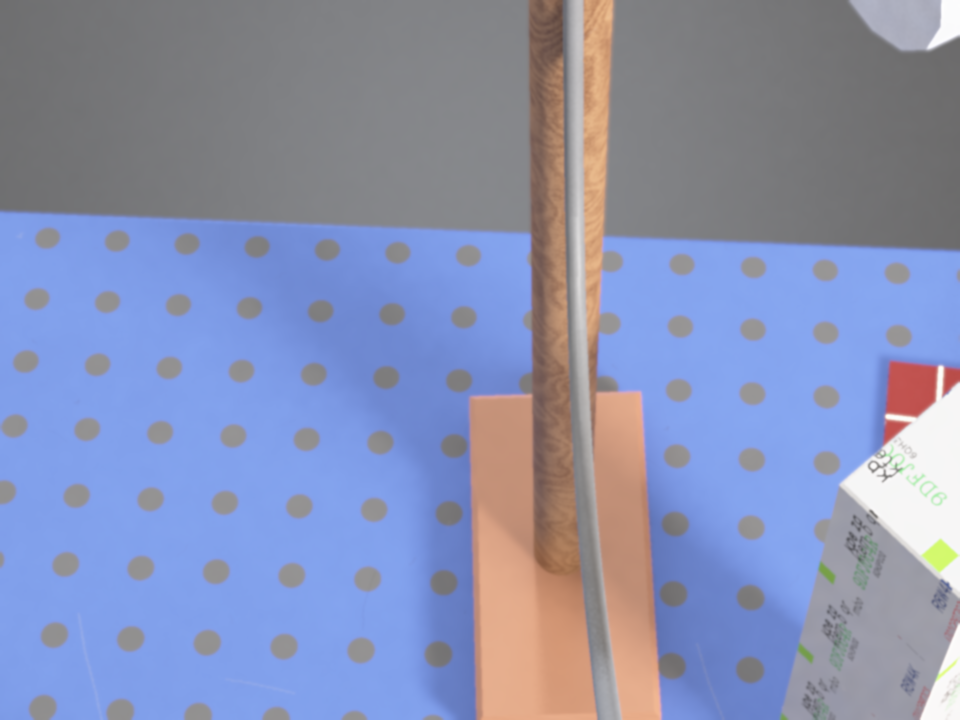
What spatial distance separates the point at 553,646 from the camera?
2.382 feet

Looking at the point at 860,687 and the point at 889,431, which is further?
the point at 889,431

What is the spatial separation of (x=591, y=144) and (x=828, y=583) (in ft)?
0.438

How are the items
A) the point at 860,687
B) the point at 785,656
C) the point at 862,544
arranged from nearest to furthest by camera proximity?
1. the point at 862,544
2. the point at 860,687
3. the point at 785,656

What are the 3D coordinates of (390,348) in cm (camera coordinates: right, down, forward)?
(-3.0, -0.4, 79.5)

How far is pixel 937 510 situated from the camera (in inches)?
21.23

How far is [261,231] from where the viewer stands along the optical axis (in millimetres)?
818

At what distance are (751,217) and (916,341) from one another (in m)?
1.122

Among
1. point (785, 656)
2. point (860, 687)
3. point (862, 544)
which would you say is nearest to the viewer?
point (862, 544)

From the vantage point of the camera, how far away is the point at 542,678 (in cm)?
72.1

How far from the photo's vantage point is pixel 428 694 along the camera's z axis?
73.5 cm

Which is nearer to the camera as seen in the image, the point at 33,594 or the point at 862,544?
the point at 862,544

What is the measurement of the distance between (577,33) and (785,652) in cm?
31.0

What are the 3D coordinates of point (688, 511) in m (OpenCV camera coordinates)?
(0.067, 0.049, 0.763)

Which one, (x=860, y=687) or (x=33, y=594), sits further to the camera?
(x=33, y=594)

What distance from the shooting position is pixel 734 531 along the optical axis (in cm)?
76.0

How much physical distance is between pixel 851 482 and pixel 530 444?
0.227m

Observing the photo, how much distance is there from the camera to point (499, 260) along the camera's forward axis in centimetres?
81.0

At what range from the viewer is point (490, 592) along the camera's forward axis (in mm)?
735

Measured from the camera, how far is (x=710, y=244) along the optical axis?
0.811 metres

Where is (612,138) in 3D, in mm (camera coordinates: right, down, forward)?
(109, -182, 1946)

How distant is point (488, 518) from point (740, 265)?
0.133 m

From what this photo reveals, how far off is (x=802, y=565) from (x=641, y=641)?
0.063m
